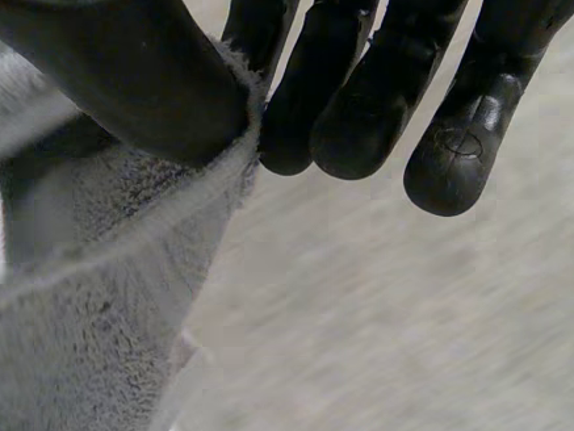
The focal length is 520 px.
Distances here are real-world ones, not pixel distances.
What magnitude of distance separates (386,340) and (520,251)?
6.91 inches

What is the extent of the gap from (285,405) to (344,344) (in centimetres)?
9.8

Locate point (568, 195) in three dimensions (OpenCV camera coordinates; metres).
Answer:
(0.305, -0.022, 0.561)

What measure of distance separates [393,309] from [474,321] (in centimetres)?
8.7

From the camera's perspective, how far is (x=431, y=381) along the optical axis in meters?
0.560

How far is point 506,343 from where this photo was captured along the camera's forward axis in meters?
0.548

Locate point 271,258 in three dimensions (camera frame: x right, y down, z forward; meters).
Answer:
(-0.019, 0.052, 0.638)

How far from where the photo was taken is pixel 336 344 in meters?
0.595

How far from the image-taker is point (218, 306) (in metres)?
0.644

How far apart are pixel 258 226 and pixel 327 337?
16.0 cm

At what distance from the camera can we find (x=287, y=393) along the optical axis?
59.9 centimetres

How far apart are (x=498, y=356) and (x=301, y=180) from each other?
0.300 metres

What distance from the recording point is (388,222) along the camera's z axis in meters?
0.608

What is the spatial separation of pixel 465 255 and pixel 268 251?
23.0cm

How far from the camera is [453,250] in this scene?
0.582 meters

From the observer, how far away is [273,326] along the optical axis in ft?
2.034

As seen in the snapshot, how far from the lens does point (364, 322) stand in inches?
23.32

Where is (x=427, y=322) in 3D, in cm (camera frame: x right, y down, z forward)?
(15.5, 11.8, 57.4)
